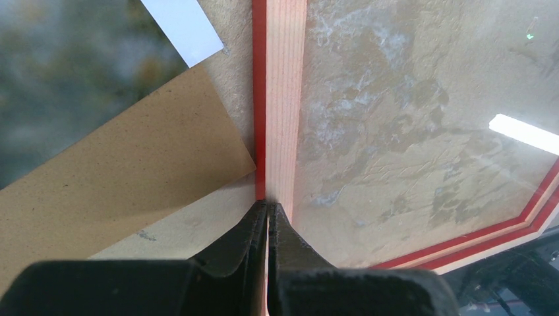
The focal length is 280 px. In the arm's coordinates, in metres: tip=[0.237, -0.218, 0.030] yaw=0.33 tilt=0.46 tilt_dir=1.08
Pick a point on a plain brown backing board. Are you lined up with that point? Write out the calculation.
Plain brown backing board: pixel (165, 154)
Where the gripper would land: (261, 192)
Offset right in the image ≈ -0.045 m
Offset up in the image ≈ 0.031 m
Image right, in the arm's axes = (cos(yaw), sin(yaw)) = (cos(0.33), sin(0.33)) = (0.946, 0.324)
Image up, in the arm's axes = (-sin(yaw), cos(yaw)) = (-0.324, 0.946)
Move = offset right · image right + offset up · image up = -0.045 · (0.946, 0.324) + 0.031 · (-0.324, 0.946) = (-0.053, 0.015) m
Target = tip + move = (0.237, -0.218) + (-0.053, 0.015) = (0.184, -0.203) m
Length of the move = √((-0.053)² + 0.015²) = 0.055 m
Lined up (within 0.02 m)? 0.055 ≥ 0.02, so no
